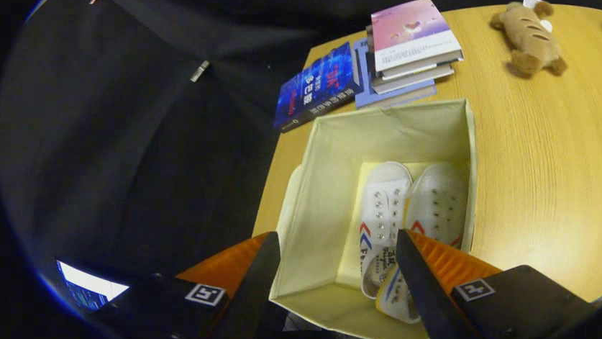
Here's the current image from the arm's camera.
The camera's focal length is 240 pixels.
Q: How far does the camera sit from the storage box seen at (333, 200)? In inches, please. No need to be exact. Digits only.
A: 14
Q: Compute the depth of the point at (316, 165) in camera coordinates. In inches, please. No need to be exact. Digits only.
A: 12
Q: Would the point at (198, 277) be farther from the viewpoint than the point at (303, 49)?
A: nope
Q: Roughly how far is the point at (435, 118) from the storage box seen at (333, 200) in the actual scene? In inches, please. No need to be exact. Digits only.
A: 8
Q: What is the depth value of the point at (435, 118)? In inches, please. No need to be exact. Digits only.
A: 9
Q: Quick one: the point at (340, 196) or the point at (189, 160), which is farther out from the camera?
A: point at (189, 160)
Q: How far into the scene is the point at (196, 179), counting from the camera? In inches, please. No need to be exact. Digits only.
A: 34
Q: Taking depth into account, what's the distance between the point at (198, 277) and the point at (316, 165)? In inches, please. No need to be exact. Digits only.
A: 9
